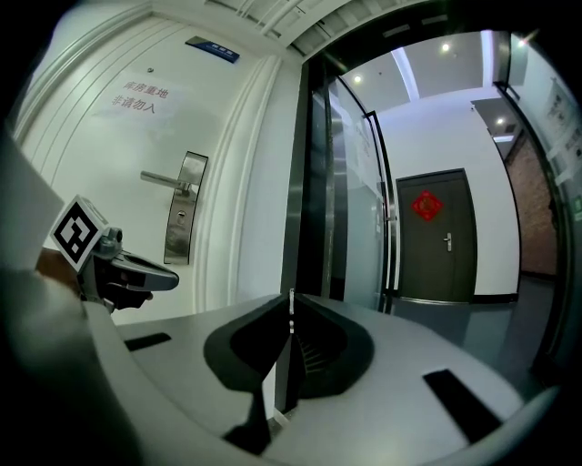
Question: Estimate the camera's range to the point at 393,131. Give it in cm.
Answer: 244

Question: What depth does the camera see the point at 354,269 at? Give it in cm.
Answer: 57

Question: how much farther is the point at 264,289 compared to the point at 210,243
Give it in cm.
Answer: 9

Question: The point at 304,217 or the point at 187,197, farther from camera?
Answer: point at 304,217

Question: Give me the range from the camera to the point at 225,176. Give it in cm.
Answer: 37

